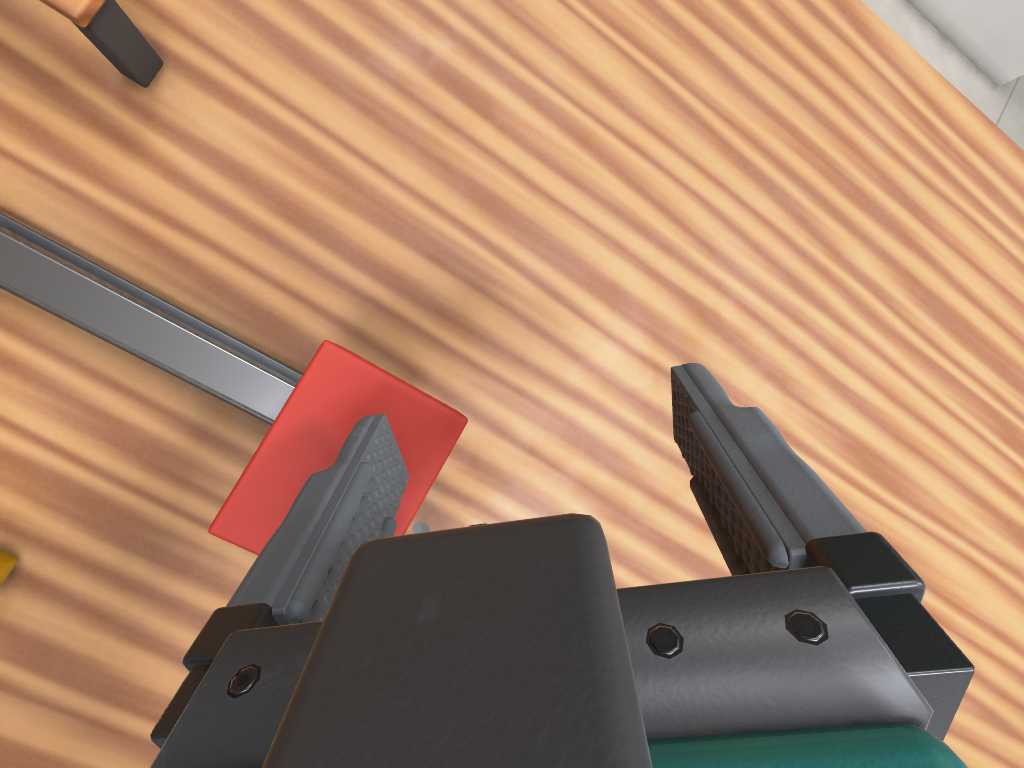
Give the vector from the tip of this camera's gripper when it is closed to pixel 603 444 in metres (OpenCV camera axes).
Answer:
(0.060, 0.030, 0.176)

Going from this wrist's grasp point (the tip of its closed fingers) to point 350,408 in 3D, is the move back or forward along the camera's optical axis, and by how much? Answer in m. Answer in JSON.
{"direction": "forward", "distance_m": 0.034}

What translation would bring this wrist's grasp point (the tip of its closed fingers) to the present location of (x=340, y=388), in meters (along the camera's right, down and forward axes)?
(-0.078, -0.012, 0.034)

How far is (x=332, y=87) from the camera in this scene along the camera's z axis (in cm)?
29.3

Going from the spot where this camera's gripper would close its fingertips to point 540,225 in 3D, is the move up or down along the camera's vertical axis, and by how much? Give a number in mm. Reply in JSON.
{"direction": "up", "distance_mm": 126}

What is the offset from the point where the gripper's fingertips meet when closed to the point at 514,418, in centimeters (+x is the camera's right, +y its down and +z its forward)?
(-0.5, 1.0, 16.2)

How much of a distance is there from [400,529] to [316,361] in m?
0.079

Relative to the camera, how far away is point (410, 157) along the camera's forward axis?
0.303 metres

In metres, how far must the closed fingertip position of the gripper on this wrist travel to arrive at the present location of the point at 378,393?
0.074

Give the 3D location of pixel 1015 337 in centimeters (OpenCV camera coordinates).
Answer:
(45.8, -4.2, 41.6)

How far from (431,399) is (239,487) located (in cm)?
8.3

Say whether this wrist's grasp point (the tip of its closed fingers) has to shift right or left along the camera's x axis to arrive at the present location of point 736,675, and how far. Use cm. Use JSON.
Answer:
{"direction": "right", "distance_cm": 2.1}

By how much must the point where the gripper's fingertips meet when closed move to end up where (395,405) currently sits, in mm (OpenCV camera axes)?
(-56, -5, 38)

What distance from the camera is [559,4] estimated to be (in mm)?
324

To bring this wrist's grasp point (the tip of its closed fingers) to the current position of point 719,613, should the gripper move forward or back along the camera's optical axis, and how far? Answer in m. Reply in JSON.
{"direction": "back", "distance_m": 0.095}

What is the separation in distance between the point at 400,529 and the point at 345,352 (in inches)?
3.11

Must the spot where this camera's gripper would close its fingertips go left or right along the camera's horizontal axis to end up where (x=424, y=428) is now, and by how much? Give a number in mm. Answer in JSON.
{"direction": "left", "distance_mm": 44}

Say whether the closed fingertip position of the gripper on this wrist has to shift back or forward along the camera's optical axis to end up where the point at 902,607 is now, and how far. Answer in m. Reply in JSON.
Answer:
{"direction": "back", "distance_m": 0.089}

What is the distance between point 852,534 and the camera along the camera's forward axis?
0.257 feet

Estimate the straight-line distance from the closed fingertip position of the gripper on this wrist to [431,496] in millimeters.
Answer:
173
